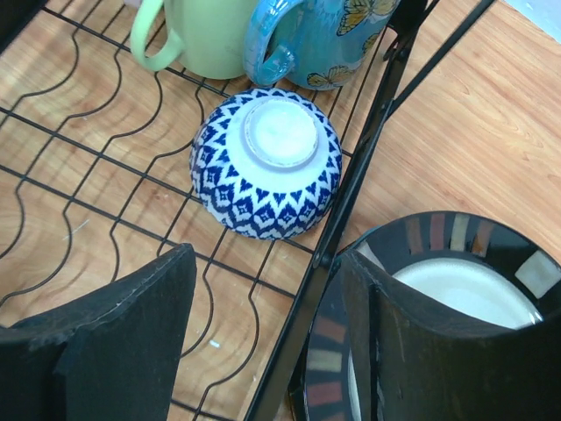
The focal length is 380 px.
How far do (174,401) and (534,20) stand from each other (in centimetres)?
54.1

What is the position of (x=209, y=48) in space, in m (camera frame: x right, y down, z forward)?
(-0.051, -0.117, 0.271)

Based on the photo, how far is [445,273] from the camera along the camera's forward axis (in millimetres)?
273

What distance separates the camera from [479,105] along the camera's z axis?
38.5 cm

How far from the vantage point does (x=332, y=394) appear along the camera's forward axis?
0.753ft

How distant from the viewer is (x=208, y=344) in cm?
25.9

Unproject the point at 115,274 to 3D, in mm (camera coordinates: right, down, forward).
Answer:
(-111, 43, 253)

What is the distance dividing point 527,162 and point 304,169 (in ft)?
0.887

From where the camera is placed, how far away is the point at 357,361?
0.383 ft

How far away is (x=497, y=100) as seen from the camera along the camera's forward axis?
39.2 cm

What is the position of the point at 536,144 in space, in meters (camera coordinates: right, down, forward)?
(0.266, -0.069, 0.385)

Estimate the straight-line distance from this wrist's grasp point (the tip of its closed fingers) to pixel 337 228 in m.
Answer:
0.108

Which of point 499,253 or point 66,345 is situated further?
point 499,253

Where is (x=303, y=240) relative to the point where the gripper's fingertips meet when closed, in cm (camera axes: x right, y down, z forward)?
(2.4, 0.7, 14.7)

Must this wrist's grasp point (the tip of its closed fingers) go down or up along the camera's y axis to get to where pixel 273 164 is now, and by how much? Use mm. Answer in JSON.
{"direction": "up", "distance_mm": 46}

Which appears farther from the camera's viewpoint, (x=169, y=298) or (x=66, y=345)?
(x=169, y=298)

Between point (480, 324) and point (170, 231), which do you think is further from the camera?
point (170, 231)

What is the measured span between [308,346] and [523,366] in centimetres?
20.0

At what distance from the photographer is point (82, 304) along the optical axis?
0.287 feet

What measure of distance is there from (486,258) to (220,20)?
0.253 meters

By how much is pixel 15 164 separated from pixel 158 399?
233 mm

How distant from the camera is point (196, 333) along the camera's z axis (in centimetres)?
25.8

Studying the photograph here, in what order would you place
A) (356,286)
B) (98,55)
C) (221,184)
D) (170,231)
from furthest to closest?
(98,55) > (170,231) > (221,184) > (356,286)

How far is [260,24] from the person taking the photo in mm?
229

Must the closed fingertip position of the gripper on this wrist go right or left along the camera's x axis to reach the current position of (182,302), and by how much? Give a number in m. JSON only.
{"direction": "left", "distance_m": 0.028}

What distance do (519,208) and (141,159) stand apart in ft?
1.131

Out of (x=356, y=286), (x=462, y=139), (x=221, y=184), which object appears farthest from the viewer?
(x=462, y=139)
